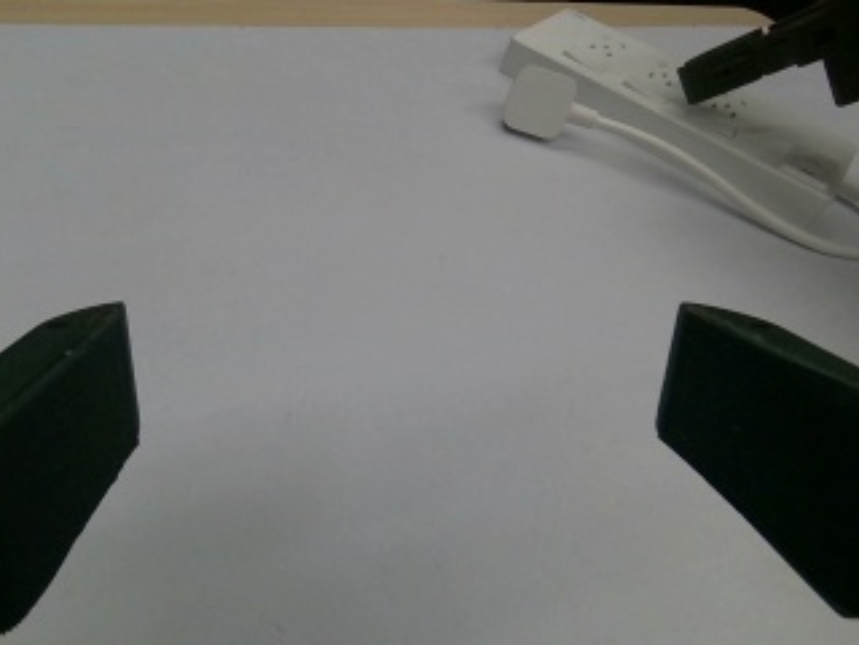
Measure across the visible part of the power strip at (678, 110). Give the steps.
True size ≈ 21.0 cm
Edge pixels: (524, 33), (836, 189)
Apparent size = sqrt((836 - 524)^2 + (189 - 33)^2) = 349 px
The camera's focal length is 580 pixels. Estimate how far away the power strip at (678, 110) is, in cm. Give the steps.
Depth = focal length * true size / apparent size = 580 * 21.0 / 349 = 34.9 cm
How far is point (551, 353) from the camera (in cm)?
24.6
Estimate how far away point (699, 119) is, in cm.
35.4
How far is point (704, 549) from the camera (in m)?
0.200
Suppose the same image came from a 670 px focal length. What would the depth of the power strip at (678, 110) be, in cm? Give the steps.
Depth = focal length * true size / apparent size = 670 * 21.0 / 349 = 40.3 cm
